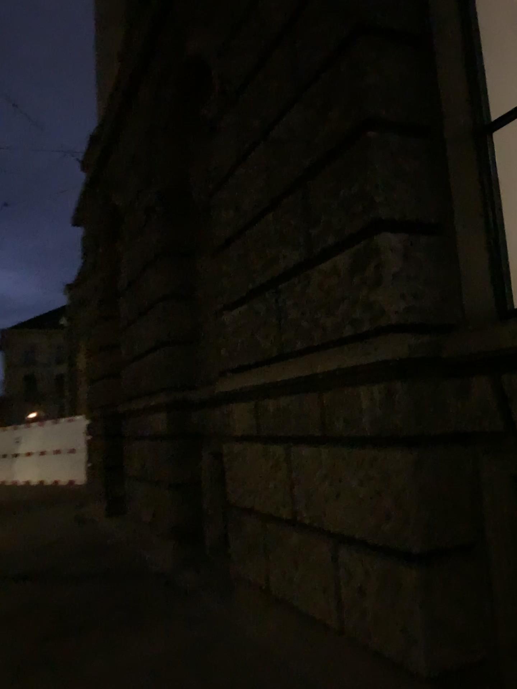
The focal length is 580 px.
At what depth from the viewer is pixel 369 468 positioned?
2.81 m

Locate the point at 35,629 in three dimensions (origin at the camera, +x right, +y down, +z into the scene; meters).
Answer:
(-1.66, 2.18, 4.29)

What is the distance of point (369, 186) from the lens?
2.88m

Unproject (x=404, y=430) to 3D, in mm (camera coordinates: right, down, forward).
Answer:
(683, 436, 2686)

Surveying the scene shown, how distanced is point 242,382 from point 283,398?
24.5 inches

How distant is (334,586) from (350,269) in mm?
1696

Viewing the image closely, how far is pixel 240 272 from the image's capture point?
421cm

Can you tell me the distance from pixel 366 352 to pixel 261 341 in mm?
1133

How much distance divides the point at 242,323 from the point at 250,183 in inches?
39.1

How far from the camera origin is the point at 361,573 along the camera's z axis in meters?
2.88

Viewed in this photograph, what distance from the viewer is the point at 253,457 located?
4.04 m

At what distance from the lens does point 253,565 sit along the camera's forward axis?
408cm

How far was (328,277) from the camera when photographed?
316 centimetres

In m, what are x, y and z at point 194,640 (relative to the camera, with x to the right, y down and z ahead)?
(-0.43, 2.07, 3.93)

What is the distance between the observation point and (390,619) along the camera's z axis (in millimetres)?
2625

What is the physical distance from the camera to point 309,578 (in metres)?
3.32
